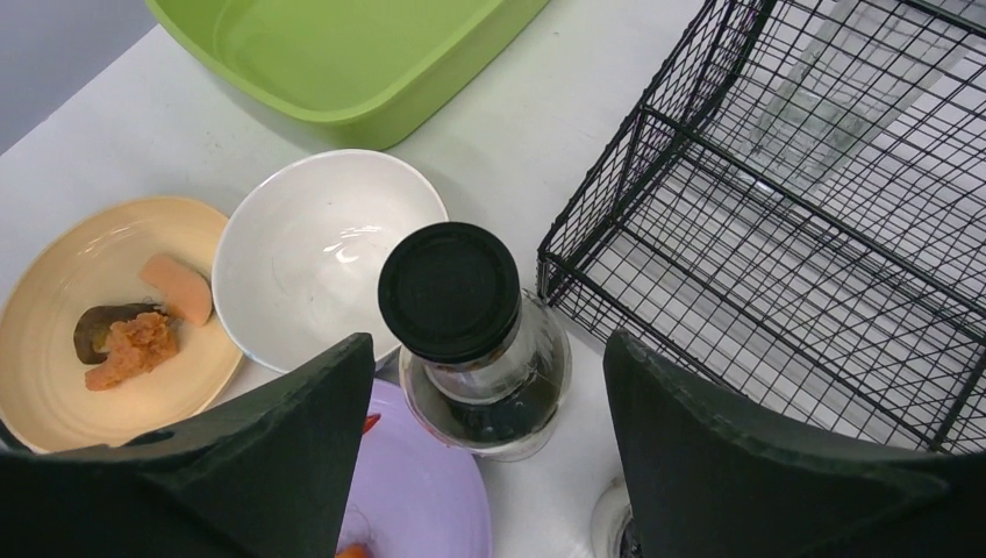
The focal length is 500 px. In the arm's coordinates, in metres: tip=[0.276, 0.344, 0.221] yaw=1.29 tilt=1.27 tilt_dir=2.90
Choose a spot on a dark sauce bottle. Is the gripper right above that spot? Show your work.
Dark sauce bottle: pixel (464, 314)
Going straight down, the gripper lands at: (489, 343)
Gap right in the picture ≈ 0.001 m
Gap up in the picture ≈ -0.006 m, ignoring height (the point only appears above the landing spot because of the viewpoint)
Picture right, in the arm's axes = (cos(yaw), sin(yaw)) = (cos(1.29), sin(1.29)) = (0.277, 0.961)
Picture up, in the arm's axes = (-sin(yaw), cos(yaw)) = (-0.961, 0.277)
Move = gap right · picture right + gap up · picture up = 0.001 · (0.277, 0.961) + (-0.006) · (-0.961, 0.277) = (0.006, -0.001) m
New position = tip + move = (0.276, 0.344) + (0.006, -0.001) = (0.282, 0.343) m
Length of the move = √(0.006² + (-0.001)²) = 0.006 m
Lined up (within 0.02 m)? 0.006 < 0.02, so yes
